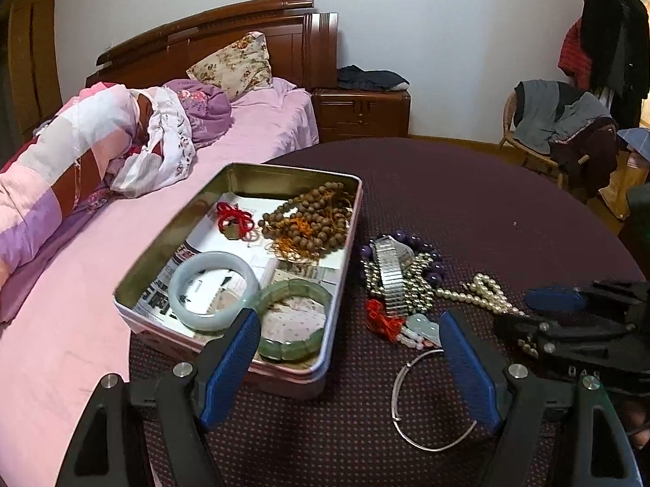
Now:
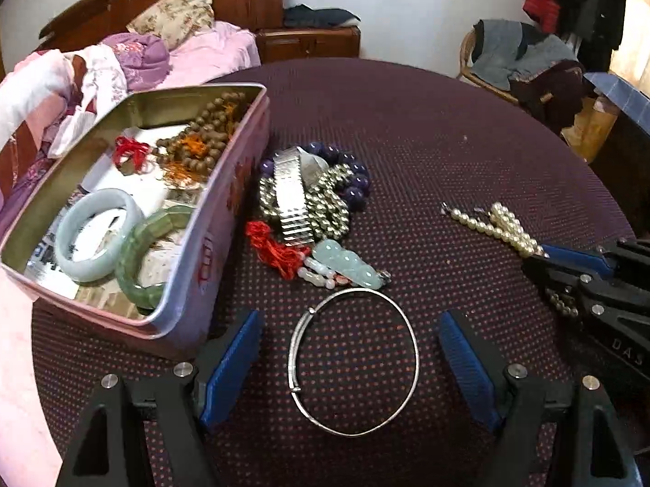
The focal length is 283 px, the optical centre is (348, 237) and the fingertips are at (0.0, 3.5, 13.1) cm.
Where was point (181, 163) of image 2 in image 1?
[290, 239]
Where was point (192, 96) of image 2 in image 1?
[287, 175]
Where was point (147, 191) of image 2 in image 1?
[257, 259]
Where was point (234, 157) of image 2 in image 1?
[350, 244]
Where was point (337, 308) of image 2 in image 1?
[424, 363]
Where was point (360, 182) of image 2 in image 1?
[438, 268]
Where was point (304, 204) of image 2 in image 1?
[403, 287]
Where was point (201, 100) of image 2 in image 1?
[294, 179]
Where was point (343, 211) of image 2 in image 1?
[428, 292]
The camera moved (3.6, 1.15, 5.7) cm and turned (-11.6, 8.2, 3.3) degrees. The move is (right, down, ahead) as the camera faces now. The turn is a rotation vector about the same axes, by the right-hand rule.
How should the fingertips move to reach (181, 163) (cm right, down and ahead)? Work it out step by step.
Match in image 1: (290, 239)
Lens distortion: too large to triangulate
Estimated depth ≈ 18.2 cm
Right of the camera ≈ -12.7 cm
Down from the camera ≈ -5.7 cm
From the fingertips = (right, down, depth) − fingertips = (-12.7, -5.7, 18.2) − (0.0, 3.5, 13.1) = (-12.7, -9.2, 5.1) cm
Between the fingers? no
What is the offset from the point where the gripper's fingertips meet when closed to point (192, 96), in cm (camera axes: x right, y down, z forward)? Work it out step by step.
Match in image 1: (287, 175)
Lens distortion: too large to triangulate
Estimated depth ≈ 19.9 cm
Right of the camera ≈ -13.8 cm
Down from the camera ≈ -12.5 cm
From the fingertips = (right, down, depth) − fingertips = (-13.8, -12.5, 19.9) − (0.0, 3.5, 13.1) = (-13.8, -16.0, 6.8) cm
Between the fingers? no
